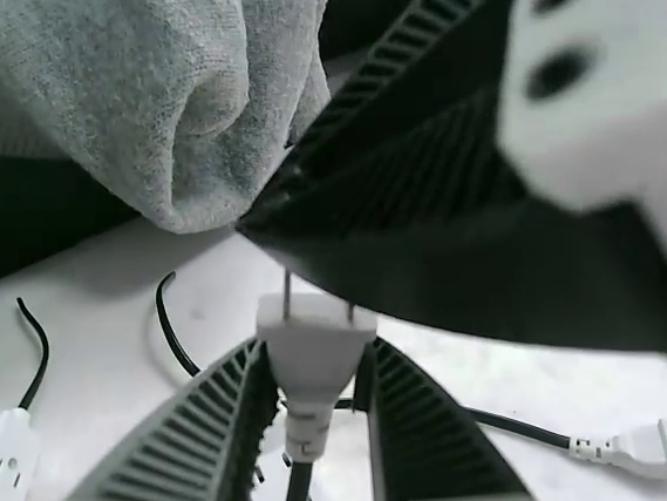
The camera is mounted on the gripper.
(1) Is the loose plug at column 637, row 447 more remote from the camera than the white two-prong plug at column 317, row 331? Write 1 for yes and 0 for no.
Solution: 1
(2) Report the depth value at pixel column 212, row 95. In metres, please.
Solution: 0.33 metres.
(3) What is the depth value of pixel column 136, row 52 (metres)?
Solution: 0.30 metres.
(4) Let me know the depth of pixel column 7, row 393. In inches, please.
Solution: 11 inches.
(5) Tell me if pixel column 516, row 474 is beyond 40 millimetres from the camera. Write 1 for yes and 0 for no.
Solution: 1
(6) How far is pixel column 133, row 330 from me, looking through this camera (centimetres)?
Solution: 31 centimetres.
